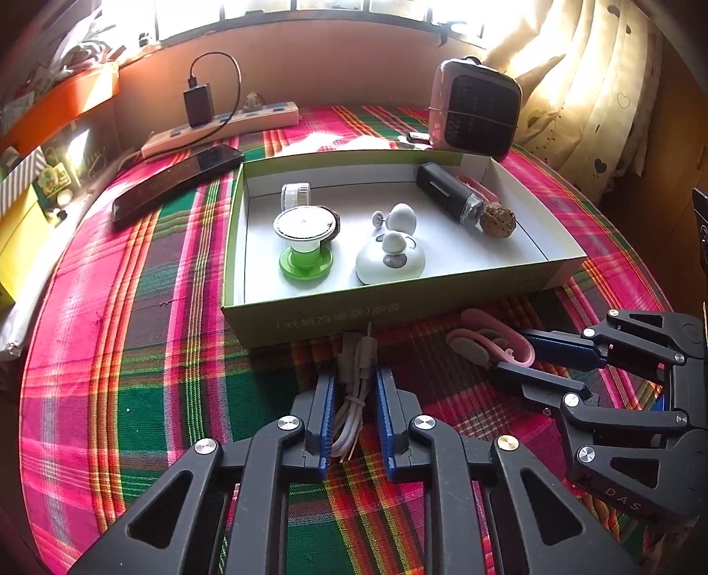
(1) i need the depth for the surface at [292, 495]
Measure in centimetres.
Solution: It's roughly 9.4 centimetres from the lens.
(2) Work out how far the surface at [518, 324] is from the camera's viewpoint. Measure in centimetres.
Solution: 15.3 centimetres from the camera.
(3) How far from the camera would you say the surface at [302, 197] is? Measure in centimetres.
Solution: The depth is 17.4 centimetres.
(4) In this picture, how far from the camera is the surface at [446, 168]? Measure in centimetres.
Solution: It's 23.2 centimetres away.
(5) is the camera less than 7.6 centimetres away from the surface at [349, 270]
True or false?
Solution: False
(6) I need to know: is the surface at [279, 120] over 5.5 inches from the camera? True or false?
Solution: True
